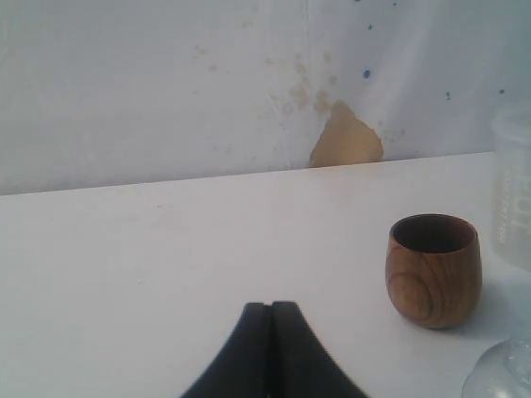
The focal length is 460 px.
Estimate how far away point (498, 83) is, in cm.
64.9
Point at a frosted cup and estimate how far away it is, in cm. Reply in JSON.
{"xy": [528, 215], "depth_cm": 41.2}
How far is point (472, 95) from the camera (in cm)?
66.0
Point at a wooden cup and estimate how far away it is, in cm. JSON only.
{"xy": [434, 258], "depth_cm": 34.4}
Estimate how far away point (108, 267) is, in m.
0.526
